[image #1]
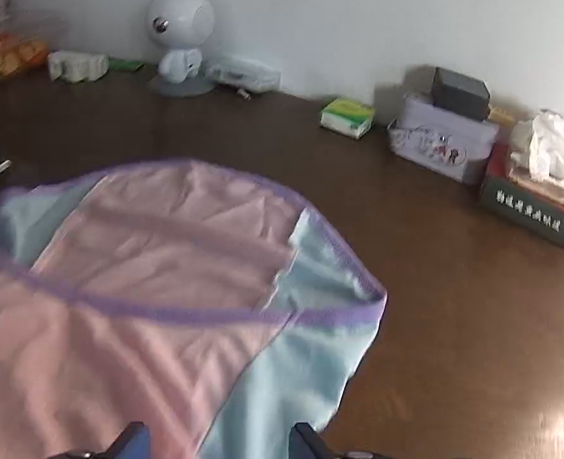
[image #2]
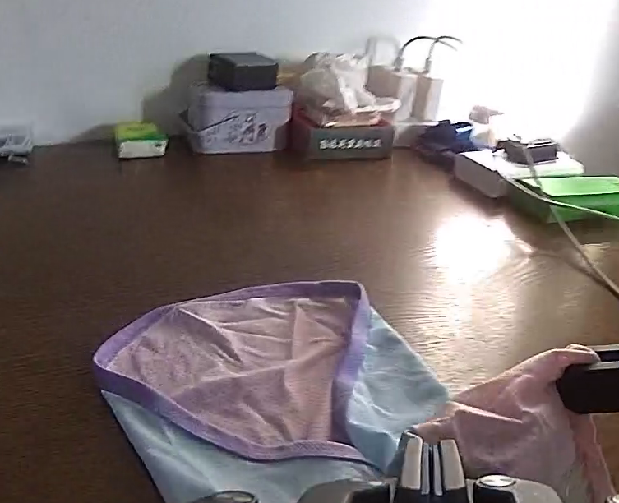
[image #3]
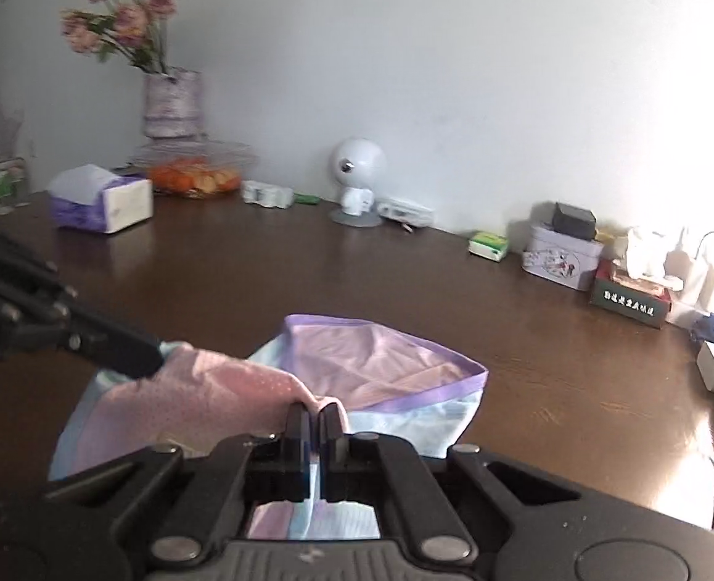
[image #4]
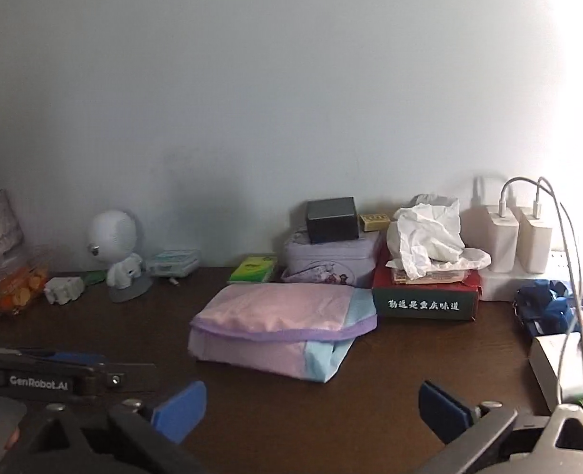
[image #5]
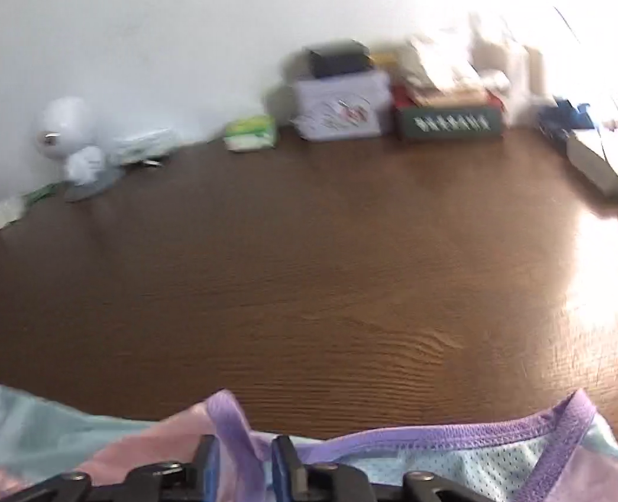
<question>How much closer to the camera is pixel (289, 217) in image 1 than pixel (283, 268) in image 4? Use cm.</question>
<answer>12.1</answer>
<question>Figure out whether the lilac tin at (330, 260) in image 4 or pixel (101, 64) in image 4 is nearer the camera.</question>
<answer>lilac tin at (330, 260) in image 4</answer>
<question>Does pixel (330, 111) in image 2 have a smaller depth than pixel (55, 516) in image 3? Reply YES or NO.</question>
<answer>NO</answer>
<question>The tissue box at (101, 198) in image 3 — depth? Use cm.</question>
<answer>56.3</answer>
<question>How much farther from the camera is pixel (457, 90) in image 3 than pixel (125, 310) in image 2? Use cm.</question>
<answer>27.4</answer>
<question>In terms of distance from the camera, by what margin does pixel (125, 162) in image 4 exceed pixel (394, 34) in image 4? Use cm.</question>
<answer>18.7</answer>
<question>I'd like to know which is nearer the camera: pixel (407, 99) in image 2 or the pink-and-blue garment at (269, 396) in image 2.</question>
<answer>pink-and-blue garment at (269, 396) in image 2</answer>
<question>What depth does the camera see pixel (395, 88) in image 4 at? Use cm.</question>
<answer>36.1</answer>
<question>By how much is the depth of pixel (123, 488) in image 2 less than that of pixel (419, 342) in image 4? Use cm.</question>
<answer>4.3</answer>
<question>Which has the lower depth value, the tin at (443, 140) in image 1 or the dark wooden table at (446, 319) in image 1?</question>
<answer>dark wooden table</answer>
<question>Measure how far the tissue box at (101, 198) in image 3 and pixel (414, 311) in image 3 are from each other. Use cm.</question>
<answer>45.2</answer>
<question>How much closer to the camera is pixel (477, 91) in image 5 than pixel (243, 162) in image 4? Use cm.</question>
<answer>7.2</answer>
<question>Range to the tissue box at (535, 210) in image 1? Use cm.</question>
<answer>40.8</answer>
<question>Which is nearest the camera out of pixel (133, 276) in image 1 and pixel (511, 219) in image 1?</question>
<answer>pixel (133, 276) in image 1</answer>
